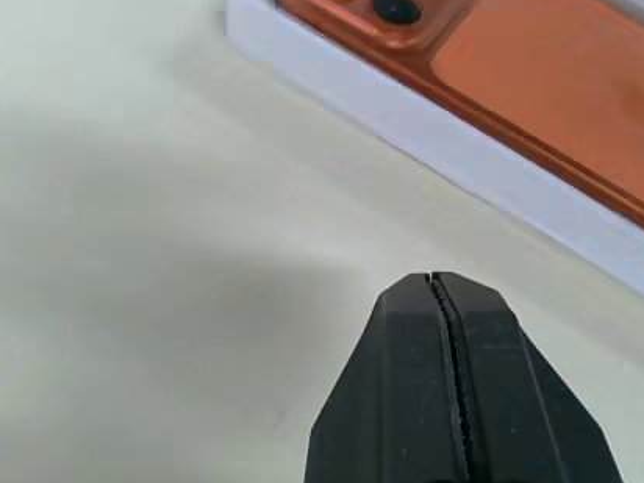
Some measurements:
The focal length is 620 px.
sensor-to-point at 399,186 distance: 16.6 cm
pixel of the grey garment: grey garment not found
the point at 447,222 camera range: 16.3 cm
pixel of the white box: 530,196
